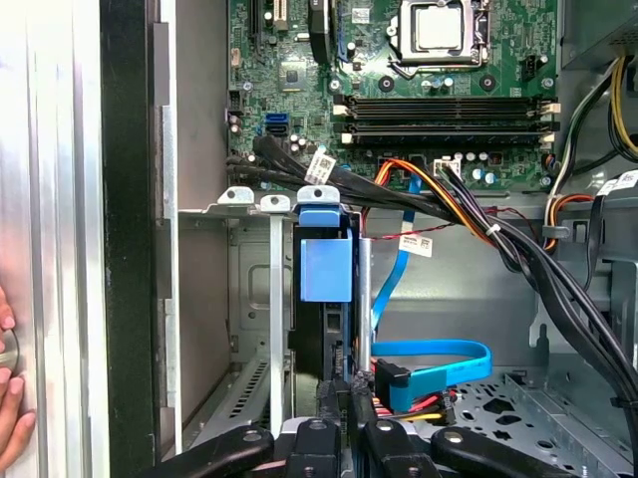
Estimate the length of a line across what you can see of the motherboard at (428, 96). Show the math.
Actual span ≈ 24.0 cm
Opposite edges: (228, 96), (554, 96)
Span in the image = 554 - 228 = 326 px
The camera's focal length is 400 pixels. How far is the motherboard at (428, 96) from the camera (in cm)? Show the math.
Distance from the camera = focal length · actual span / span in the image = 400 · 24.0 / 326 = 29.4 cm
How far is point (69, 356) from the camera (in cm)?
33.9
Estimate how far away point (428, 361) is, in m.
0.314
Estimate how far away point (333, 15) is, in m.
0.243
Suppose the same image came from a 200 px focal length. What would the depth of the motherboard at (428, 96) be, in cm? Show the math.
Distance from the camera = focal length · actual span / span in the image = 200 · 24.0 / 326 = 14.7 cm
